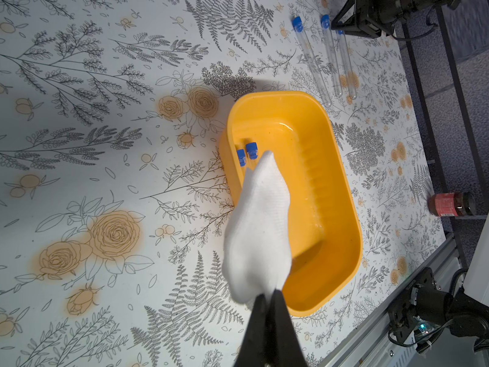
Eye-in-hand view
Where's the yellow tray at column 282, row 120 relative to you, gripper frame, all three ways? Use centimeters. No need to be exact. Spell it out. right by three centimetres; up by two centimetres; forward by twenty-seven centimetres
